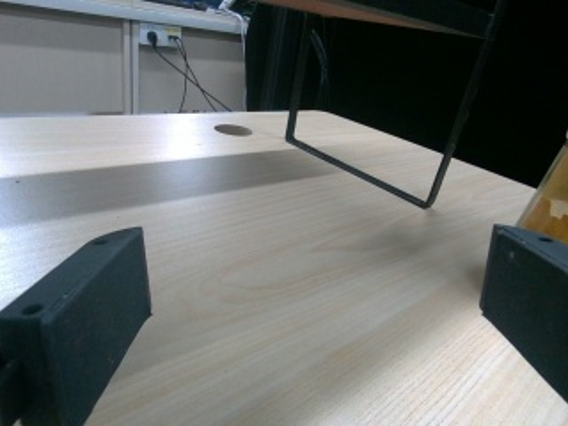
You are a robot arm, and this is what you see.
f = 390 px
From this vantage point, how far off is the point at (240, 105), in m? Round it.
2.03 m.
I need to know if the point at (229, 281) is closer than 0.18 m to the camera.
No.
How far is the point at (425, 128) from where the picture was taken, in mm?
1056 mm.
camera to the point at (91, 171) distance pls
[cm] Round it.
36 cm.
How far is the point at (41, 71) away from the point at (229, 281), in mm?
1535 mm.
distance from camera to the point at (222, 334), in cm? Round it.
20 cm.
